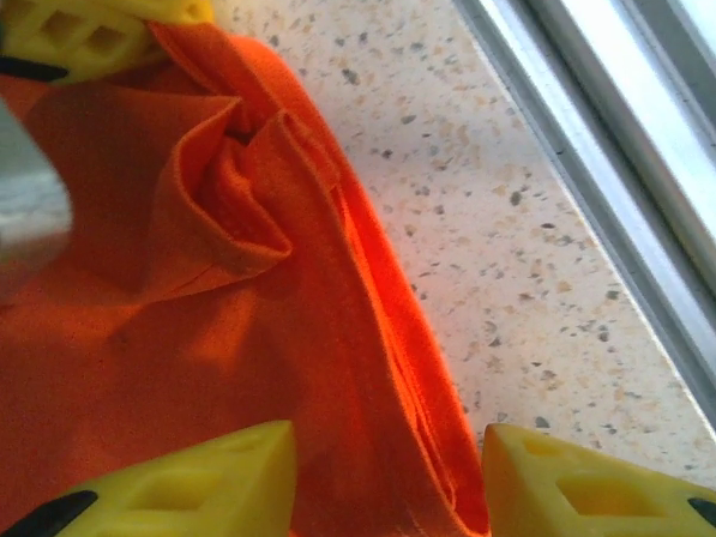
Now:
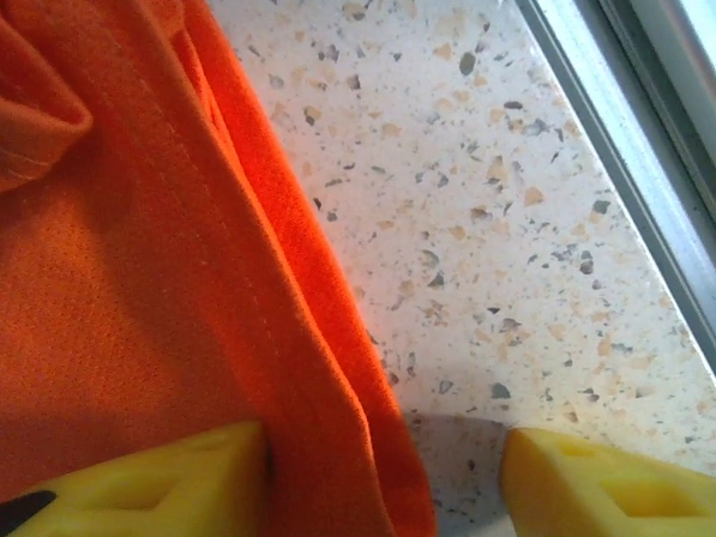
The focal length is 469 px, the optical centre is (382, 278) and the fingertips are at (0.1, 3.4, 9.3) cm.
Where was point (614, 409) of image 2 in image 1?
[628, 440]
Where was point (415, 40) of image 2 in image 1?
[480, 183]
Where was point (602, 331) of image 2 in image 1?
[616, 382]
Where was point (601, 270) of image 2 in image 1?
[614, 339]
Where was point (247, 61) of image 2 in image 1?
[370, 196]
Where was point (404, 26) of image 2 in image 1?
[473, 175]
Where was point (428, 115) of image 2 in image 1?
[489, 232]
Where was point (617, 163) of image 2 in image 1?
[635, 261]
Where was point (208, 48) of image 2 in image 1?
[346, 191]
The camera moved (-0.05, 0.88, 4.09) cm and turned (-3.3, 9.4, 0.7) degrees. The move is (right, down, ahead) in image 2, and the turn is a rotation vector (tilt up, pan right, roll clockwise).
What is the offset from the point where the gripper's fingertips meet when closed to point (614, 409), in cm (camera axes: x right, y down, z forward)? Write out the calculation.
Same point in image 1: (628, 440)
Lens distortion: small
With the camera's turn undone = (628, 440) rotated by (3.3, -9.4, -0.7) degrees = (535, 398)
Disparity in x = 535 - 614 = -79 px
Pixels from centre = 535 - 382 = 153 px
Depth = (focal length * move right - pixels from centre * move ahead) / disparity = (469 * (-0.05) - 153 * 4.09) / (-79) = (-23.45 - 625.77) / (-79) = -649.22 / (-79) = 8.2 cm
Right of the camera = (x - centre x) * depth / focal length = (614 - 382) * 8.2 / 469 = 4.1 cm
Down from the camera = (y - centre y) * depth / focal length = (409 - 278) * 8.2 / 469 = 2.3 cm
Offset = (right, down, depth) - fingertips = (4.1, 2.3, 8.2) - (0.1, 3.4, 9.3) = (4.0, -1.1, -1.1) cm
Between the fingers? maybe
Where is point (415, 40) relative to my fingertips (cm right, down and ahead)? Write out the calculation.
Same point in image 1: (480, 183)
Lens distortion: small
With the camera's turn undone = (480, 183) rotated by (3.3, -9.4, -0.7) degrees = (401, 156)
Disparity in y = 156 - 40 = 116 px
Pixels from centre = 156 - 278 = -122 px
Depth = (focal length * move down - pixels from centre * move ahead) / disparity = (469 * 0.88 - (-122) * 4.09) / 116 = (412.72 - (-498.98)) / 116 = 911.7 / 116 = 7.9 cm
Right of the camera = (x - centre x) * depth / focal length = (415 - 382) * 7.9 / 469 = 0.6 cm
Down from the camera = (y - centre y) * depth / focal length = (40 - 278) * 7.9 / 469 = -4.0 cm
Offset = (right, down, depth) - fingertips = (0.6, -4.0, 7.9) - (0.1, 3.4, 9.3) = (0.5, -7.4, -1.4) cm
Between the fingers? no
